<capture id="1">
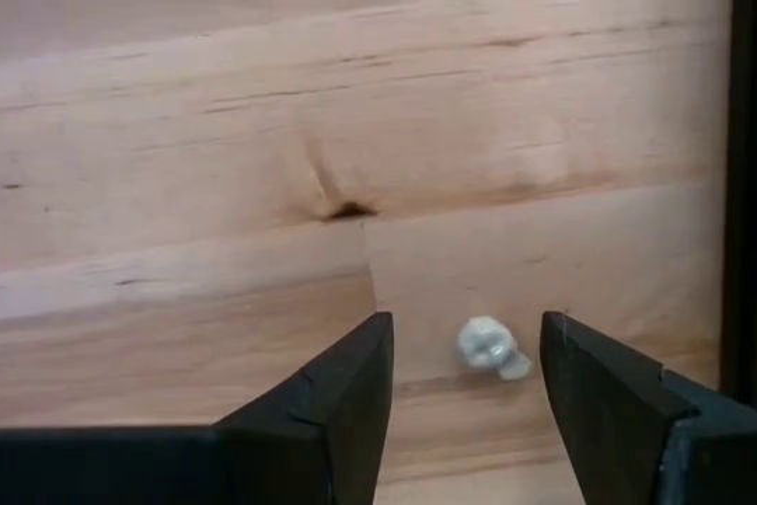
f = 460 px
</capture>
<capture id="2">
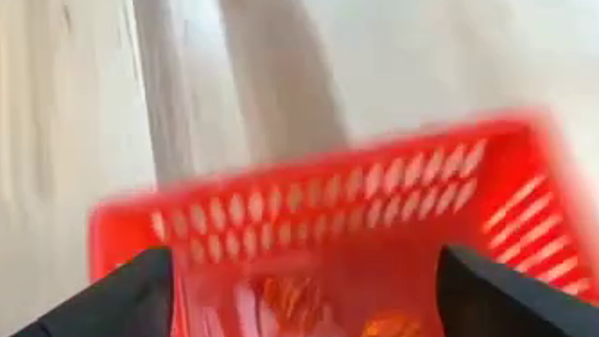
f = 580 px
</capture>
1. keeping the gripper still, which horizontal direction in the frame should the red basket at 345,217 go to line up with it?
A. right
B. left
B
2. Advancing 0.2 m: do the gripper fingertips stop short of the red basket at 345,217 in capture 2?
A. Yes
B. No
B
